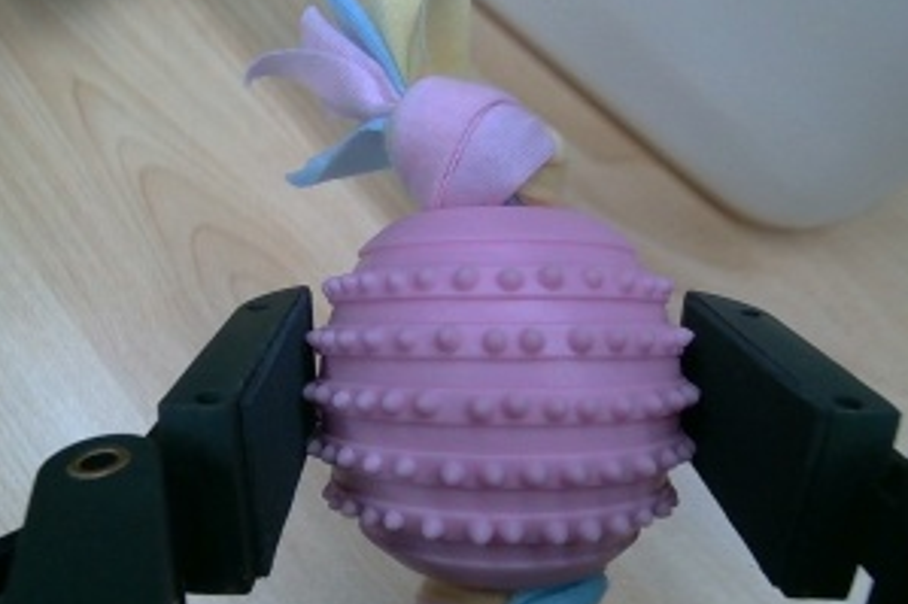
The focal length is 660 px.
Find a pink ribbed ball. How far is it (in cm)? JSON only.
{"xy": [499, 393], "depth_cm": 7.5}
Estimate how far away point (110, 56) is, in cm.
23.4
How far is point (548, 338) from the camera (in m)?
0.076
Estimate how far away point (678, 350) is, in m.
0.085
